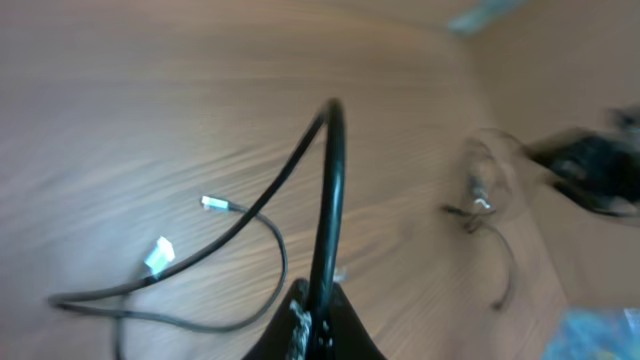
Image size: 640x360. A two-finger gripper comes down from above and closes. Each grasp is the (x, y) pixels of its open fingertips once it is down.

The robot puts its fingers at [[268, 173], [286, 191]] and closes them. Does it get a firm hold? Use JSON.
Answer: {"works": true}

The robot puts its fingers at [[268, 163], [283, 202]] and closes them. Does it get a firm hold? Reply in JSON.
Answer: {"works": true}

